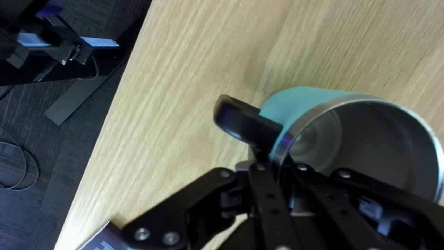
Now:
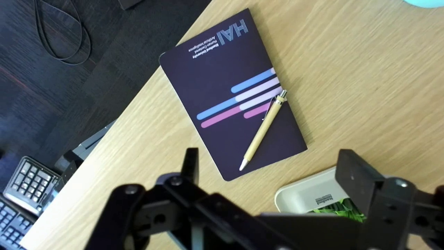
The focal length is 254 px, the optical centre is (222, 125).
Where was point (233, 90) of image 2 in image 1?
out of view
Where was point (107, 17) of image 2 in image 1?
[46, 134]
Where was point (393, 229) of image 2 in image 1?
on the gripper
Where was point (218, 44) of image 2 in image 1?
out of view
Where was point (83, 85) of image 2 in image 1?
[41, 206]
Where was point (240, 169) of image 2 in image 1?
out of view
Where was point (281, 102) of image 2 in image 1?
out of view
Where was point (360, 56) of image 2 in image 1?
hidden
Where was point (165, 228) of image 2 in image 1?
on the gripper
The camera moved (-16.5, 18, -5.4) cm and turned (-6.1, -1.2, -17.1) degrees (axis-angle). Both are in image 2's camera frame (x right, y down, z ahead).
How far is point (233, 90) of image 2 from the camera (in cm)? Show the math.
In image 1: out of view, so can't triangulate
Estimated depth ≈ 35.3 cm
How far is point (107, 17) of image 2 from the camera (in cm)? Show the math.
In image 1: (46, 134)
Lens distortion: small
Without the rotation = (46, 134) rotated by (6.1, 1.2, 17.1) degrees = (61, 56)
Shift in x = 61 - 107 = -46 px
Pixels from centre = 61 - 222 = -161 px
Depth = (focal length × move right - pixels from centre × move ahead) / shift = (254 × (-16.5) - (-161) × (-5.4)) / (-46) = (-4191 - 869.4) / (-46) = -5060.4 / (-46) = 110.0 cm
